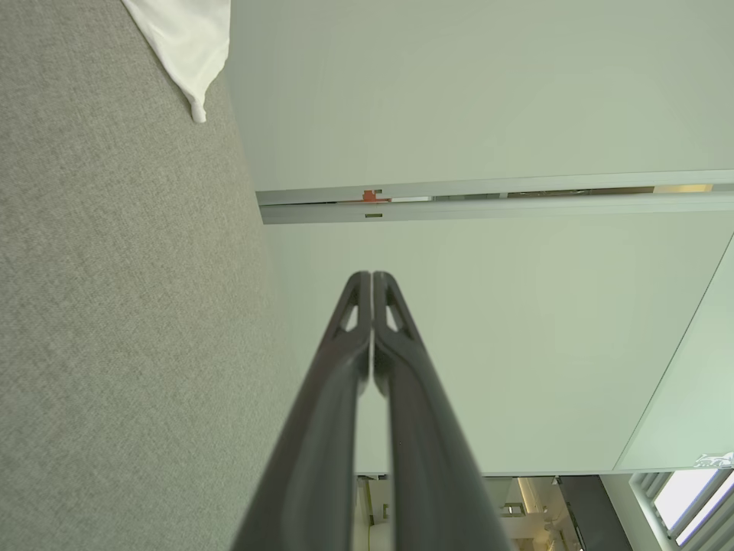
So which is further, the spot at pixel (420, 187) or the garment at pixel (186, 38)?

the spot at pixel (420, 187)

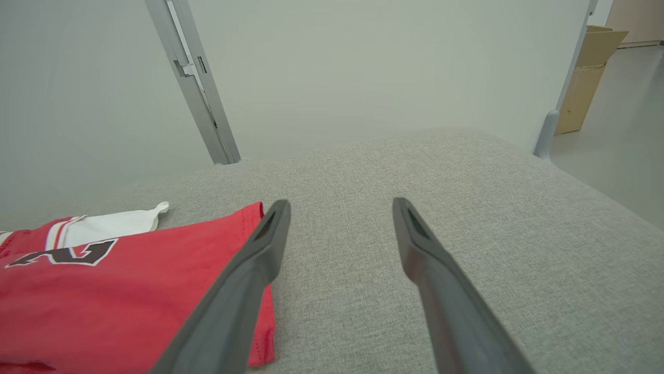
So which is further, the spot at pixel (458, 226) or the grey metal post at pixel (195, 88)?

the grey metal post at pixel (195, 88)

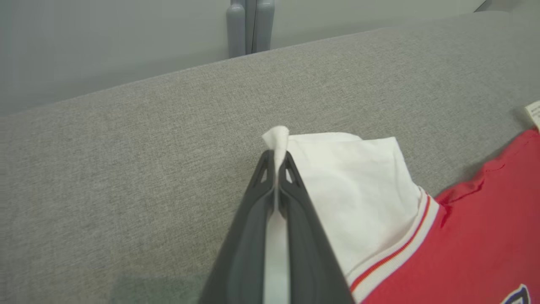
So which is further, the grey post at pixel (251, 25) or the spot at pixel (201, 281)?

the grey post at pixel (251, 25)

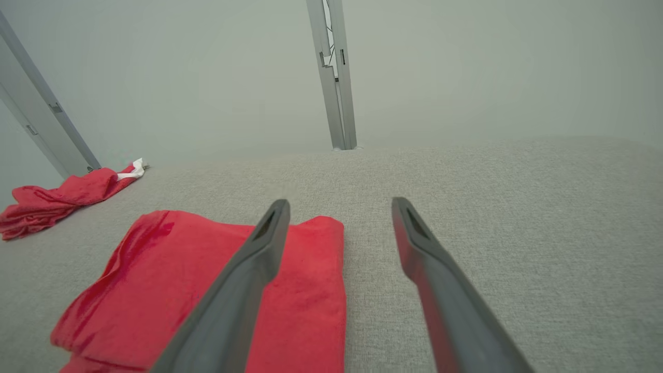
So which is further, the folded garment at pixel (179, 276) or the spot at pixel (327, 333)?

the folded garment at pixel (179, 276)

